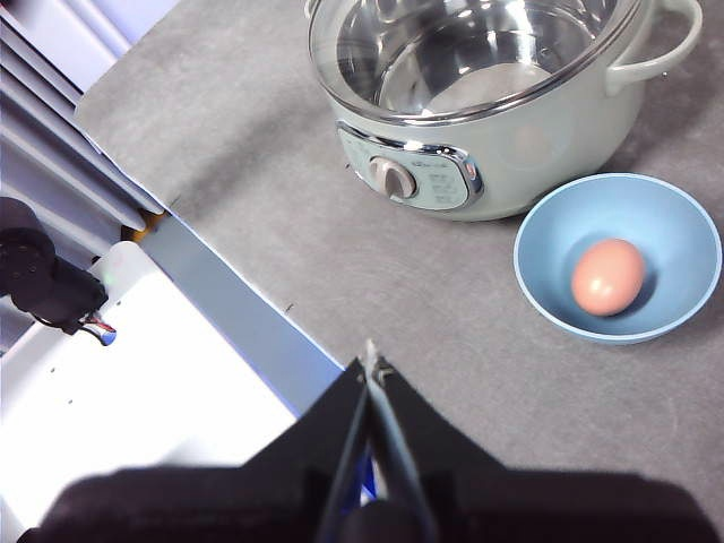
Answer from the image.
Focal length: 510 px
Estimate how far from the lens point (139,70) is. Answer in inches. Just the number.
28.7
Give me the depth of point (353,459). Answer in inches. Just the number.
3.9
From where this photo was taken, how far away is point (231,417) (inches)? Just the number.
17.3
Work out how far point (231,417) is from point (447,212). Answer in inches. Just the number.
10.0
